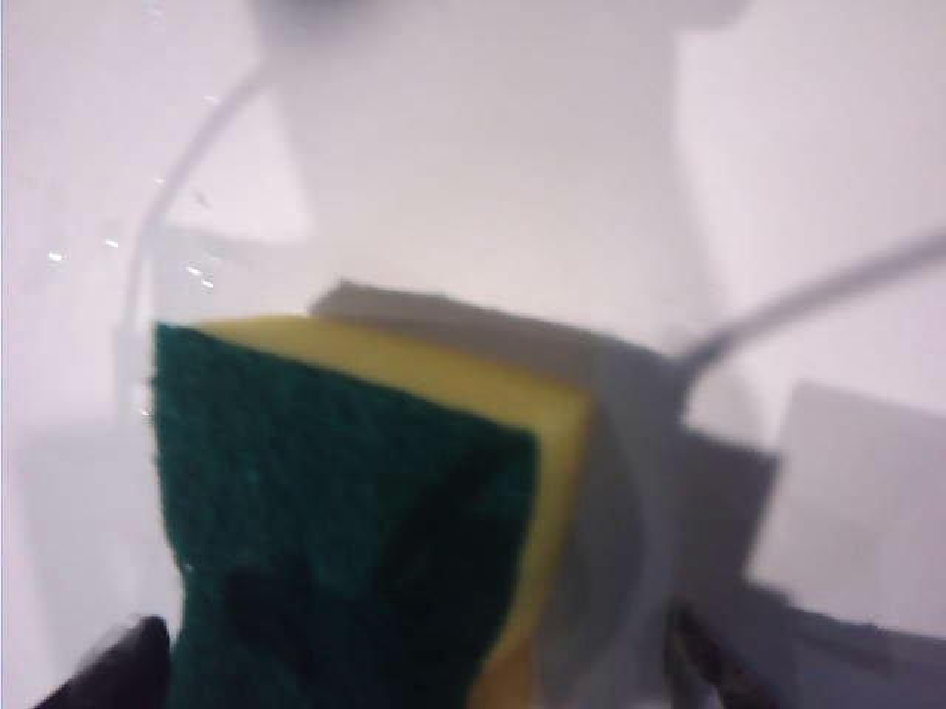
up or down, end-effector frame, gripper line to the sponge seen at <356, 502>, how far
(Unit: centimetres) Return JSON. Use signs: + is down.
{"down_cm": -2}
